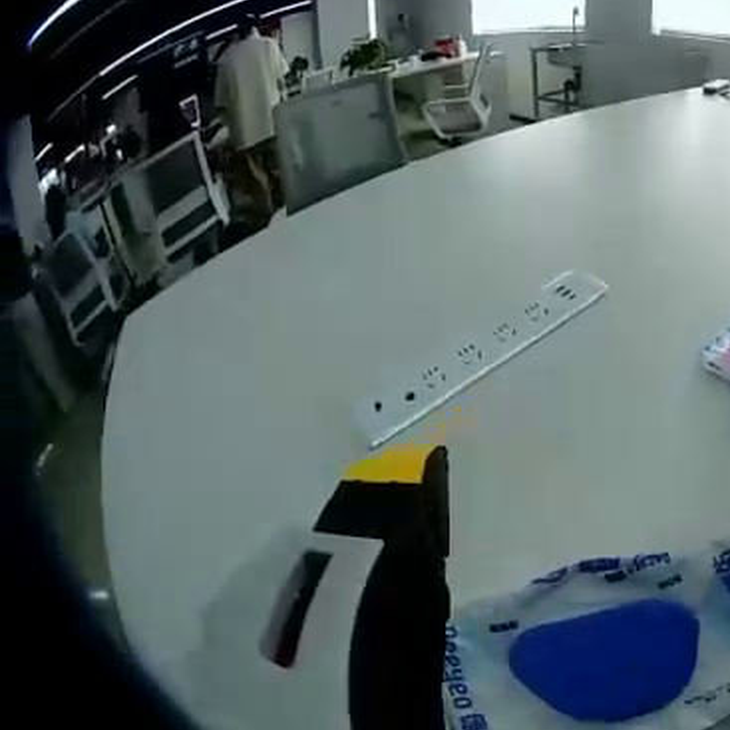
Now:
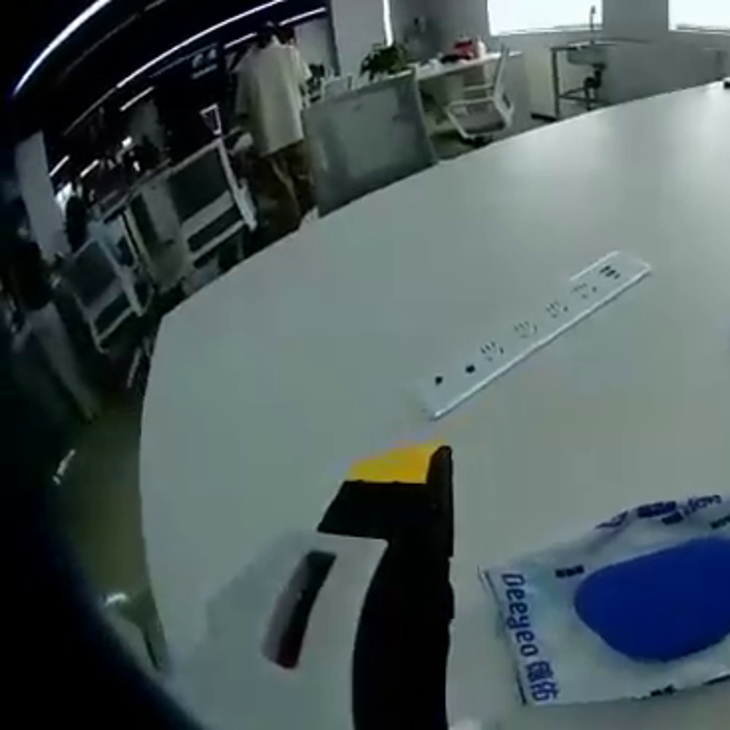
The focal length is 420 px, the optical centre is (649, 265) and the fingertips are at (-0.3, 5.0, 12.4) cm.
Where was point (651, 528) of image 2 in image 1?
[593, 585]
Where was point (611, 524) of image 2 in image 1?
[548, 579]
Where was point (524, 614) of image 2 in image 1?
[456, 667]
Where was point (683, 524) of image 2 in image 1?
[627, 583]
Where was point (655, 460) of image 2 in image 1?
[600, 510]
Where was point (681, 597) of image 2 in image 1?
[622, 661]
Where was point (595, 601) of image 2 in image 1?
[530, 659]
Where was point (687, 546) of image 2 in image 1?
[630, 607]
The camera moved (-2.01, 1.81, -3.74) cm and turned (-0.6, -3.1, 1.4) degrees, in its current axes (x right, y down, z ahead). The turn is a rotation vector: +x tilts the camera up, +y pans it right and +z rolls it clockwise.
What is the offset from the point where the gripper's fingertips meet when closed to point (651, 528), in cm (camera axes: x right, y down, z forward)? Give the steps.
In image 1: (593, 585)
Lens distortion: too large to triangulate
Depth by eye ≈ 23.9 cm
Right of the camera ≈ 0.1 cm
Down from the camera ≈ 17.4 cm
Offset = (right, down, depth) - fingertips = (0.1, 17.4, 23.9) - (-0.3, 5.0, 12.4) = (0.4, 12.4, 11.5) cm
Between the fingers? no
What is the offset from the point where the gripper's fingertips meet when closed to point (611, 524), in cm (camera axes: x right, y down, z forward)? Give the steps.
In image 1: (548, 579)
Lens distortion: too large to triangulate
Depth by eye ≈ 23.6 cm
Right of the camera ≈ -2.5 cm
Down from the camera ≈ 16.9 cm
Offset = (right, down, depth) - fingertips = (-2.5, 16.9, 23.6) - (-0.3, 5.0, 12.4) = (-2.2, 11.9, 11.2) cm
Between the fingers? no
